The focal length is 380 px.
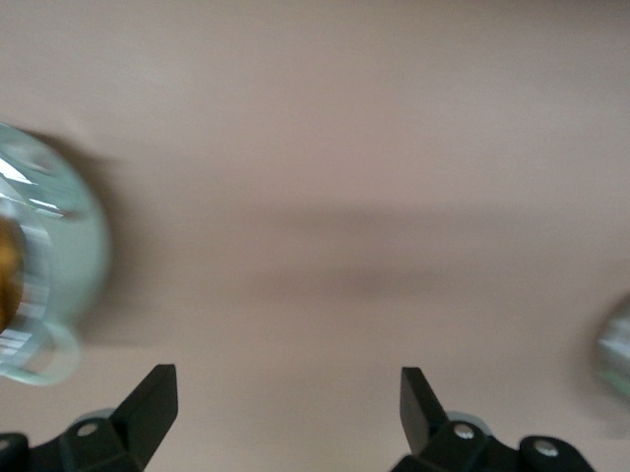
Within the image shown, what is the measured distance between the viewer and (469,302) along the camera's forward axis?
53.8 cm

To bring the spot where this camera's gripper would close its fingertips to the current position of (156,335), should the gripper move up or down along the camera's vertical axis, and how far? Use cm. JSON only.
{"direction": "down", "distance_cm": 6.8}

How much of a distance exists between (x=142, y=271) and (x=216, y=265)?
0.296 ft

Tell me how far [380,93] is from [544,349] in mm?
454

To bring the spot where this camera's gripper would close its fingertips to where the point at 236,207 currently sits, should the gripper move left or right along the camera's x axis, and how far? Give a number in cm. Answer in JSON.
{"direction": "left", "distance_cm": 8.8}

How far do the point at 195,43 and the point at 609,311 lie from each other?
684 mm

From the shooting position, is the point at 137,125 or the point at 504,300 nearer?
the point at 137,125

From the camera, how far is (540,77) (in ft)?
1.56

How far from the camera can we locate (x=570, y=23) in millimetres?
465

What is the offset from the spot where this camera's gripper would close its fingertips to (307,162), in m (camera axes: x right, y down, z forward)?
(-0.001, -0.151, 0.300)

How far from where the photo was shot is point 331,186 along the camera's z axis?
18.67 inches

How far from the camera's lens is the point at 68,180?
40.6 centimetres

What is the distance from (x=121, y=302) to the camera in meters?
0.48

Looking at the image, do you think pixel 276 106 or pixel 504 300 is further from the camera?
pixel 504 300

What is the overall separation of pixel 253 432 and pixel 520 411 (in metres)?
0.42

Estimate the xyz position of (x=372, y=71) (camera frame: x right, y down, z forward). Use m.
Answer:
(0.065, -0.197, 0.448)

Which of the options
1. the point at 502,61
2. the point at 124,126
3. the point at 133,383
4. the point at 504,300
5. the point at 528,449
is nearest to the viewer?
the point at 528,449

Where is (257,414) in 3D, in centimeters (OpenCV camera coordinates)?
(-8.5, 25.2, 53.9)

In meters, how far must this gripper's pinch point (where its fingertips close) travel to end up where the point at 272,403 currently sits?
0.42

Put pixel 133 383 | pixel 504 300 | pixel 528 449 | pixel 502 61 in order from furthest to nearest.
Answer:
pixel 504 300 → pixel 133 383 → pixel 502 61 → pixel 528 449

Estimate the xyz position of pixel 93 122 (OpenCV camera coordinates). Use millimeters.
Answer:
(-252, -129, 423)

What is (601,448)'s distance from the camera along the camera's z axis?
639 mm

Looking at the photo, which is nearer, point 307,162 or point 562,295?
point 307,162

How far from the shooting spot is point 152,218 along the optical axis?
45.6cm

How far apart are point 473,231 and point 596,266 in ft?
0.68

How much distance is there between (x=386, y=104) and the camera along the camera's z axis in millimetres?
459

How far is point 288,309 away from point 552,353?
0.41 m
